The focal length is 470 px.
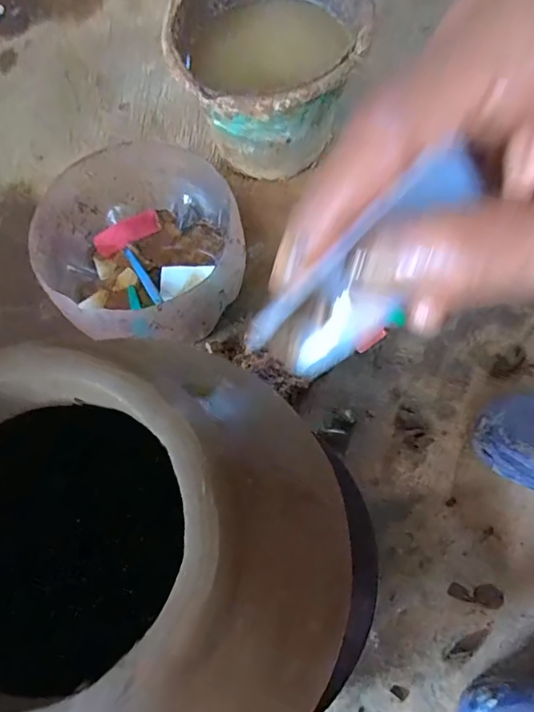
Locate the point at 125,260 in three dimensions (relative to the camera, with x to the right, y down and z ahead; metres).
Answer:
(-0.196, -0.122, 0.683)

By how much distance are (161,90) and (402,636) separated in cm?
86.6

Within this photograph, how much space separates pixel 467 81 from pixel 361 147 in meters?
0.028

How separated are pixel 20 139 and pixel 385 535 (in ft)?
2.655

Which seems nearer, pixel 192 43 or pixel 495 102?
pixel 495 102

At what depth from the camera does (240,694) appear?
0.599ft

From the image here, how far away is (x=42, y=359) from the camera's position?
0.177m

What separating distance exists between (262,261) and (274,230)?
53 millimetres

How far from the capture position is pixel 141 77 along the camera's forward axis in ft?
2.862

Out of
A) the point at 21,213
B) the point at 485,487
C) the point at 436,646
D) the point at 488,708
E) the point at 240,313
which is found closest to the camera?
the point at 488,708

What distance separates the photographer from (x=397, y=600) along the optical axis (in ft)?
1.606

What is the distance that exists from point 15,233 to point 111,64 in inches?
14.56

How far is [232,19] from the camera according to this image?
2.276ft

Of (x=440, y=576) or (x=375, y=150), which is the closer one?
(x=375, y=150)

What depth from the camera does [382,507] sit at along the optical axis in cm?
52.6

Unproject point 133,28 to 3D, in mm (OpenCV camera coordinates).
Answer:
(-236, -559, 934)

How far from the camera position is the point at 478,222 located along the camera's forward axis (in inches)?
5.35

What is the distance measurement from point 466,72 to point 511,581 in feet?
1.745

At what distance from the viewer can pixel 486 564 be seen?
0.501 metres

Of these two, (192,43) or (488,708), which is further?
(192,43)

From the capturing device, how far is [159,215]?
0.708 meters

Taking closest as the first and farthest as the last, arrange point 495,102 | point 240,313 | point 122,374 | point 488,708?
point 495,102 < point 122,374 < point 488,708 < point 240,313

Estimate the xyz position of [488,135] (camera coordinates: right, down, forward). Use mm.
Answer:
(57, -55, 134)
